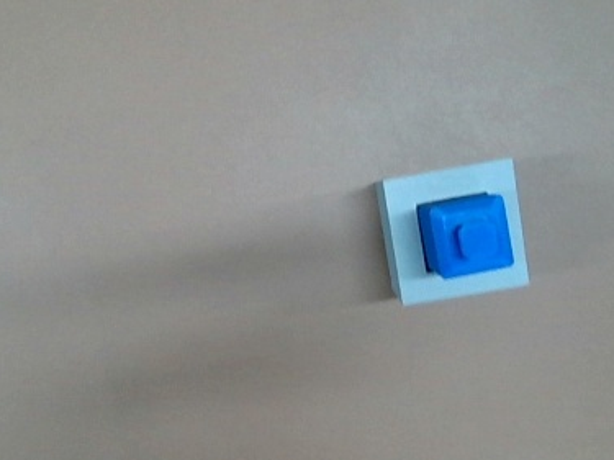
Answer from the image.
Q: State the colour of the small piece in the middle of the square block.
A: Bright blue.
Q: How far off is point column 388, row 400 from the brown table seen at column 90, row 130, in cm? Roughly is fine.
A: about 34 centimeters
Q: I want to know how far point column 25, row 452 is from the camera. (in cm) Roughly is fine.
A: about 55 centimeters
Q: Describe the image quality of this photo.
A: The photo is slightly soft and grainy, with diffuse shadows across the surface.
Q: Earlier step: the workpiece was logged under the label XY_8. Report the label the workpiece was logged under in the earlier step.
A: The workpiece was logged under the label XY_8.
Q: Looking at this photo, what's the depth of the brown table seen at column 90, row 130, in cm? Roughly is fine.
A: about 53 centimeters
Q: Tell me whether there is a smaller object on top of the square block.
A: Yes, there is.
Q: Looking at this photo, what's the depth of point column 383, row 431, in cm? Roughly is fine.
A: about 54 centimeters
